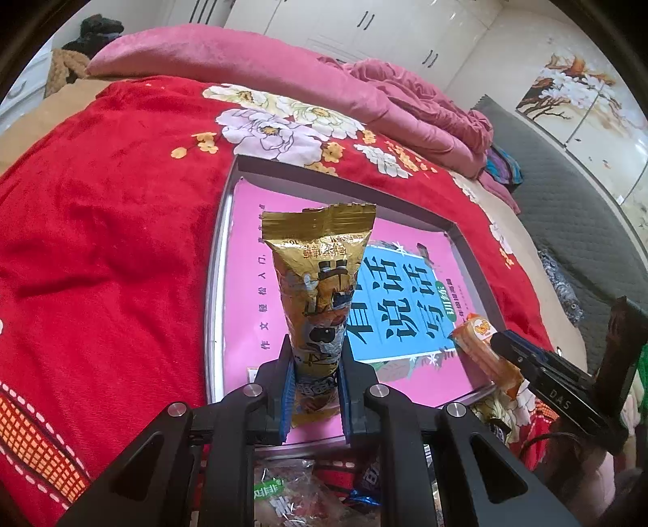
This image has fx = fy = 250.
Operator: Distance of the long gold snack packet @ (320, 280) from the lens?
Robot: It's 78 mm away.
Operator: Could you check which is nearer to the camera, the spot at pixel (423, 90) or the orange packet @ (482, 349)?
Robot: Going with the orange packet @ (482, 349).
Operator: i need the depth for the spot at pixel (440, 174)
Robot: Depth: 488 mm.
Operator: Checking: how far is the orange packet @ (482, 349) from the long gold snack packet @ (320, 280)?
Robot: approx 208 mm
